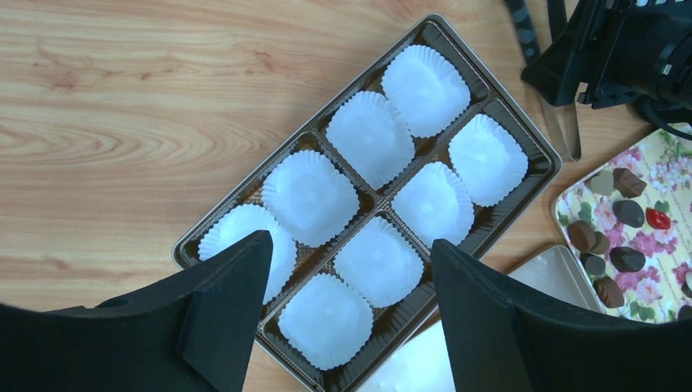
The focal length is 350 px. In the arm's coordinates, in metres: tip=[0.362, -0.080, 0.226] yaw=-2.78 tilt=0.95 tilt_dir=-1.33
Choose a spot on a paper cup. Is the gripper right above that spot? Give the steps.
Paper cup: at (325, 318)
Going straight down, the gripper lands at: (319, 232)
Offset right in the image ≈ 0.010 m
Offset up in the image ≈ -0.087 m
Image right, in the arm's axes = (cos(yaw), sin(yaw)) = (cos(-2.78), sin(-2.78)) = (-0.935, -0.354)
Image up, in the arm's axes = (-sin(yaw), cos(yaw)) = (0.354, -0.935)
Move = offset right · image right + offset up · image up = 0.010 · (-0.935, -0.354) + (-0.087) · (0.354, -0.935) = (-0.040, 0.078) m
Target = tip + move = (0.362, -0.080) + (-0.040, 0.078) = (0.322, -0.002) m
Length of the move = √((-0.040)² + 0.078²) = 0.088 m
Lined up (within 0.02 m)? 0.088 ≥ 0.02, so no
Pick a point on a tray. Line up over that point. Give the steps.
Tray: at (400, 318)
Going straight down, the gripper lands at: (319, 232)
Offset right in the image ≈ 0.078 m
Offset up in the image ≈ -0.081 m
Image right, in the arm's axes = (cos(yaw), sin(yaw)) = (cos(-2.78), sin(-2.78)) = (-0.935, -0.354)
Image up, in the arm's axes = (-sin(yaw), cos(yaw)) = (0.354, -0.935)
Move = offset right · image right + offset up · image up = 0.078 · (-0.935, -0.354) + (-0.081) · (0.354, -0.935) = (-0.102, 0.048) m
Target = tip + move = (0.362, -0.080) + (-0.102, 0.048) = (0.260, -0.032) m
Length of the move = √((-0.102)² + 0.048²) = 0.113 m
Lined up before moving (within 0.02 m)? 0.113 ≥ 0.02, so no
